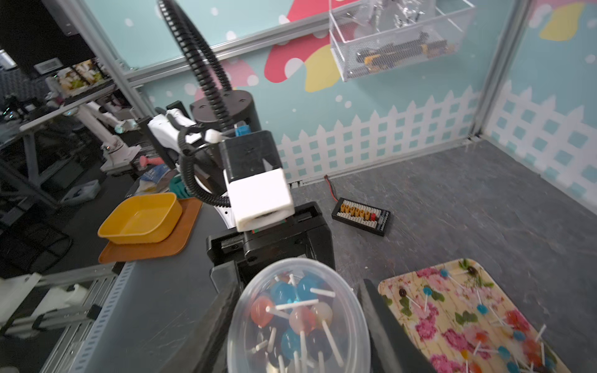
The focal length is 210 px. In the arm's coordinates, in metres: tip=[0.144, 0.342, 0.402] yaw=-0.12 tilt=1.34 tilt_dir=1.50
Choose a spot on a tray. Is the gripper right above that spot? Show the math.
Tray: at (420, 310)
Going straight down, the gripper lands at: (295, 299)
Error right in the image ≈ 0.169 m
Error up in the image ≈ 0.120 m, after correcting for the viewing angle (in raw pixels, the point is below the landing spot)
Image right, in the arm's axes = (cos(yaw), sin(yaw)) = (cos(-0.12), sin(-0.12)) = (0.993, -0.120)
Image up, in the arm's axes = (-sin(yaw), cos(yaw)) = (0.120, 0.993)
Move = error right × image right + error up × image up = 0.169 × (0.993, -0.120) + 0.120 × (0.120, 0.993) = (0.182, 0.099) m
Goal = tip + move = (0.144, 0.342) + (0.182, 0.099) = (0.326, 0.441) m
Length of the move = √(0.182² + 0.099²) = 0.207 m
Lined up (within 0.02 m)? 0.207 ≥ 0.02, so no
